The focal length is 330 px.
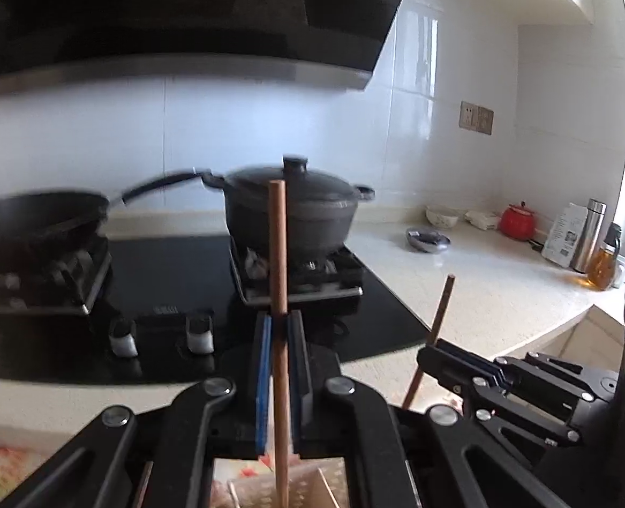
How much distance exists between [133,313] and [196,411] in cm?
46.0

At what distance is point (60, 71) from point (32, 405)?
62.0 cm

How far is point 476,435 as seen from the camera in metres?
0.06

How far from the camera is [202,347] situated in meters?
0.39

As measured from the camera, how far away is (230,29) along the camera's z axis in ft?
1.71

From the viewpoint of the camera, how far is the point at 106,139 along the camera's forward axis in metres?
0.64

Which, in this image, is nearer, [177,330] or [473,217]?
[177,330]

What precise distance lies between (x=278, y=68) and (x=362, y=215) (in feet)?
1.61

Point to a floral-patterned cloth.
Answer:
(5,468)

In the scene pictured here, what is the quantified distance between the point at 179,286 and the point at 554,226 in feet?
3.54

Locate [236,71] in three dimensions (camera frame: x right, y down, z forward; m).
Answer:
(-0.151, -0.383, 0.604)

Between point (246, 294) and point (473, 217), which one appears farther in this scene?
point (473, 217)

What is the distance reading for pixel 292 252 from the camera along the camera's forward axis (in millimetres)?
509

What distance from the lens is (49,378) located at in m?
0.29

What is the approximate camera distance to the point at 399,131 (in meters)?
0.90

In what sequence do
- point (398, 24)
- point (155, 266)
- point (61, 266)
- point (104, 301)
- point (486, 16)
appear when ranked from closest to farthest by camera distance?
point (61, 266) < point (104, 301) < point (155, 266) < point (398, 24) < point (486, 16)

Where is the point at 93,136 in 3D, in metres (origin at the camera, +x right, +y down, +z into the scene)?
(-0.513, -0.278, 0.621)

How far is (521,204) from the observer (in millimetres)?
991
